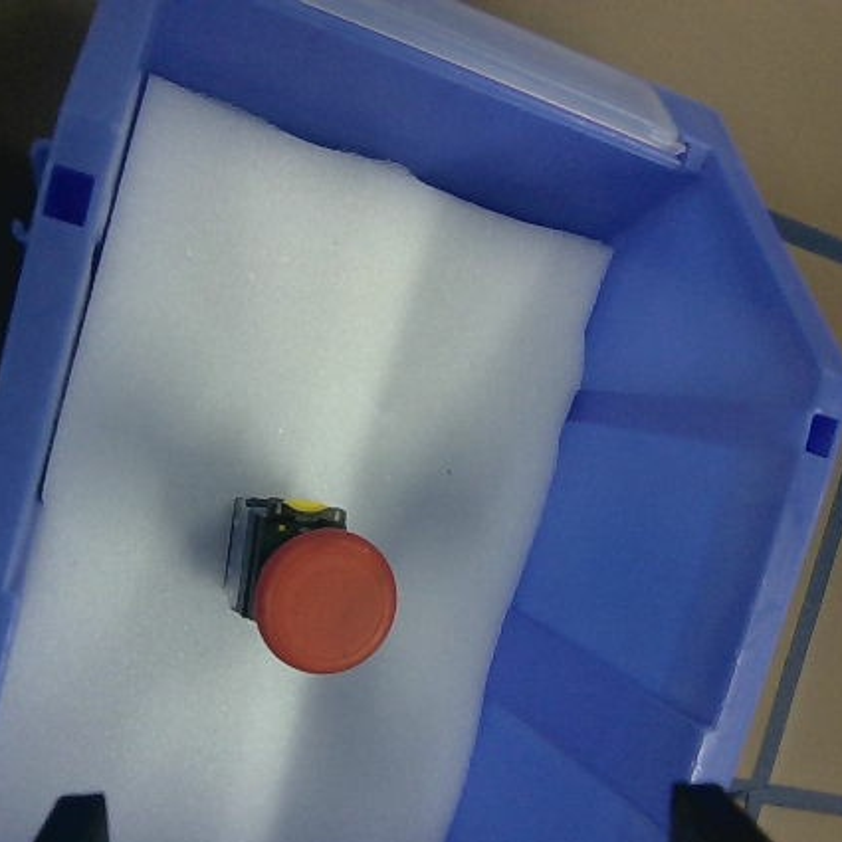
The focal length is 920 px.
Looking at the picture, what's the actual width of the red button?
3.7 cm
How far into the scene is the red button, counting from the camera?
23.9 cm
